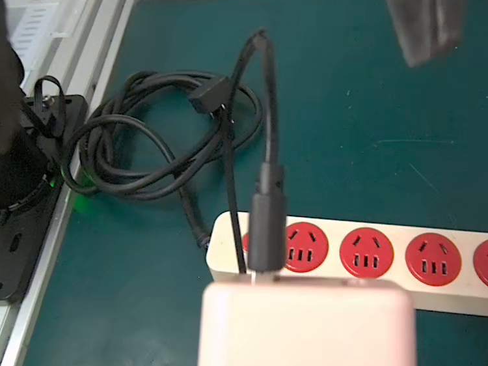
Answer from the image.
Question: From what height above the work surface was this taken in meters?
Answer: 0.307 meters

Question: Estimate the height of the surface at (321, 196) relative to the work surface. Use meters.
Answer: 0.000 meters

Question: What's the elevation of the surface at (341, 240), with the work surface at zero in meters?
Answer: 0.031 meters

